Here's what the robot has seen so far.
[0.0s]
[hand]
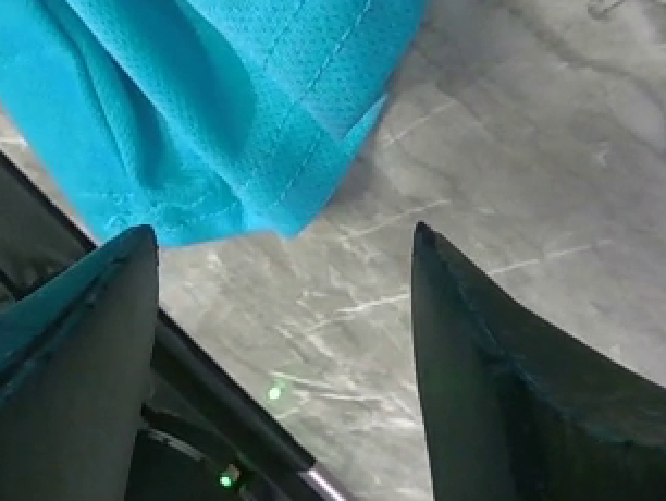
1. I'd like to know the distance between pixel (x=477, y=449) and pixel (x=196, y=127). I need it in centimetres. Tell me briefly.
Estimated: 11.0 centimetres.
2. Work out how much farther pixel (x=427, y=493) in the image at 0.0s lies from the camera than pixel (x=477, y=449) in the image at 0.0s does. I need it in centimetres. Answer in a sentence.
It's 21.6 centimetres farther away.
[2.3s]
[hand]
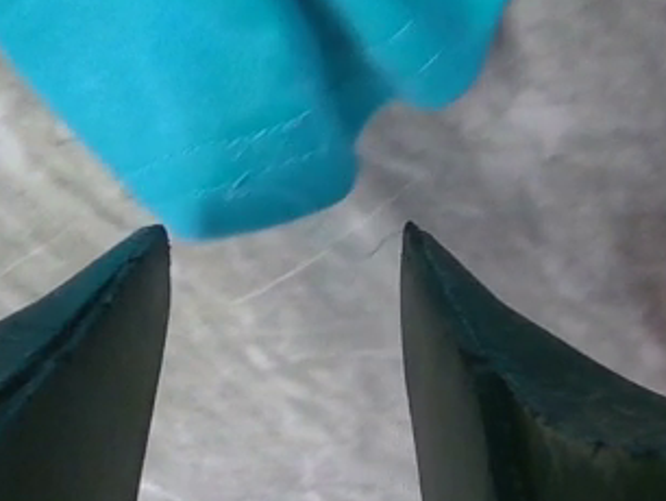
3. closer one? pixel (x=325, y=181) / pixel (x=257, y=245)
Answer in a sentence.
The nearer one is pixel (x=325, y=181).
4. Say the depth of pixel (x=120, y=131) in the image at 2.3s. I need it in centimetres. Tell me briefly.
Estimated at 15.6 centimetres.
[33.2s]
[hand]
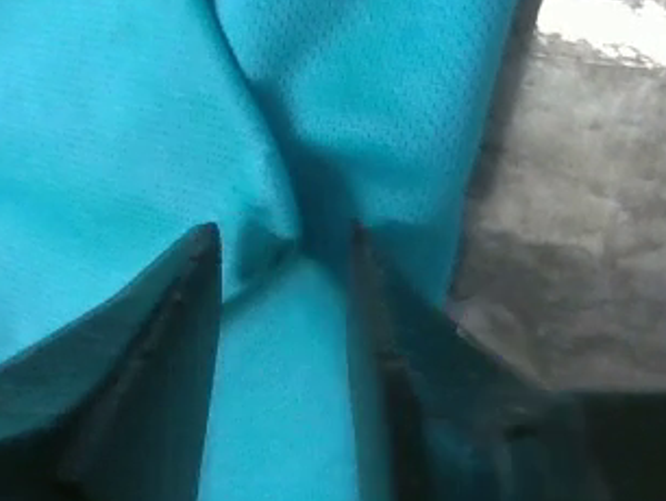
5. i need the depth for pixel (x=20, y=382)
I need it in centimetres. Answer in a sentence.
The camera is 8.3 centimetres from pixel (x=20, y=382).
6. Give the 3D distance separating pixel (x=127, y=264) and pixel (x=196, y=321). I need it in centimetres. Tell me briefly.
Straight line: 6.9 centimetres.
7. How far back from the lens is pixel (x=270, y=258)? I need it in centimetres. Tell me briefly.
16.2 centimetres from the camera.
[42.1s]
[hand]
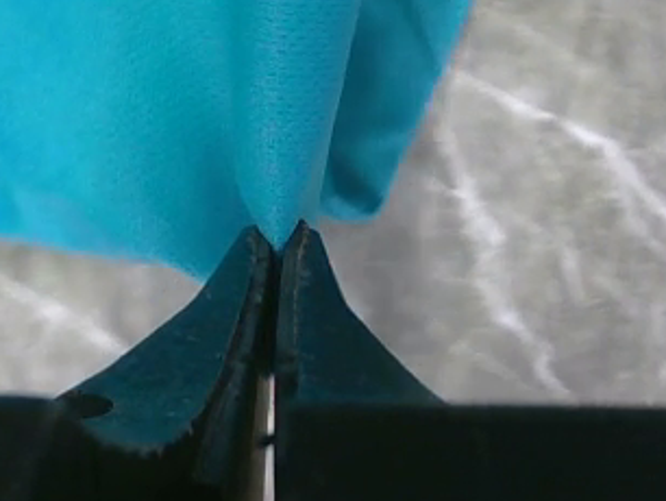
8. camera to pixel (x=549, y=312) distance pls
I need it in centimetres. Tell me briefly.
Looks like 21.1 centimetres.
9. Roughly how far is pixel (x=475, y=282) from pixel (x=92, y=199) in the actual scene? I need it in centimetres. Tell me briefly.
About 9.2 centimetres apart.
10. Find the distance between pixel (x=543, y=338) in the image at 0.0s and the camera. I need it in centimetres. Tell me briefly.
About 9.8 centimetres.
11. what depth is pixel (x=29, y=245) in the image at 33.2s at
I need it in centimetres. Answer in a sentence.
I'd say 19.6 centimetres.
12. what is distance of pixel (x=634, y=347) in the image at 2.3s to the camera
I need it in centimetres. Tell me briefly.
20.8 centimetres from the camera.
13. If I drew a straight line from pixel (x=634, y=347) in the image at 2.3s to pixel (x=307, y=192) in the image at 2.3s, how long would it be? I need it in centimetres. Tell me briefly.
Close to 9.4 centimetres.
